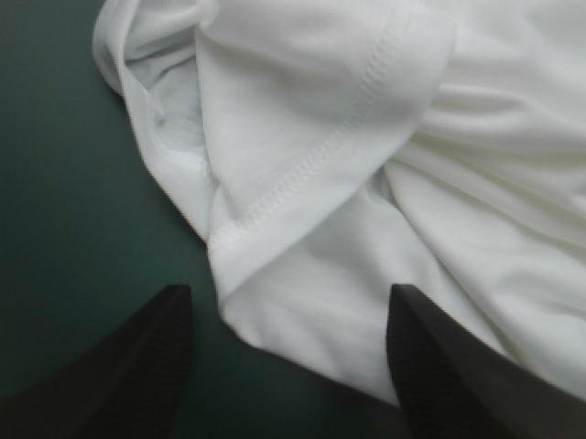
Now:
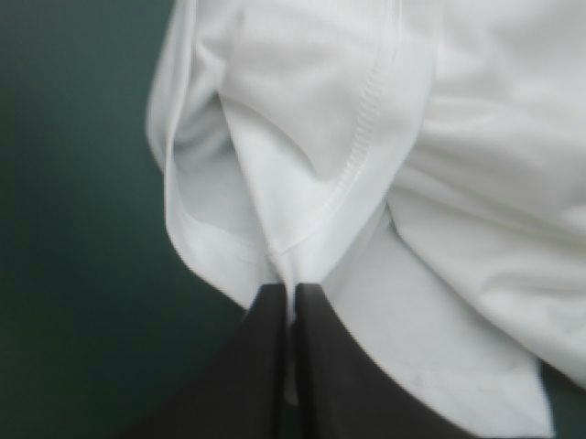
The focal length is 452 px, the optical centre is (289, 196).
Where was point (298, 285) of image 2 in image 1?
on the gripper
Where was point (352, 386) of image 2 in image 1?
on the gripper
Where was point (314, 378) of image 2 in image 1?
on the gripper
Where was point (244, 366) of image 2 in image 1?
on the gripper
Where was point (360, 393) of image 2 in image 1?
on the gripper
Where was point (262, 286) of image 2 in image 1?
on the gripper
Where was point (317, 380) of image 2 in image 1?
on the gripper
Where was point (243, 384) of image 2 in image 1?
on the gripper
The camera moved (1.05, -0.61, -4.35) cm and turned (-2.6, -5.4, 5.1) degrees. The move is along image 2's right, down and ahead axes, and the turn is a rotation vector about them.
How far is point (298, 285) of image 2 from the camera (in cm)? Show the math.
In image 1: it moves with the camera, so can't triangulate
Depth by eye ~ 11.6 cm
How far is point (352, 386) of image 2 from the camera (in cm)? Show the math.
In image 1: it moves with the camera, so can't triangulate
Depth by eye ~ 7.2 cm
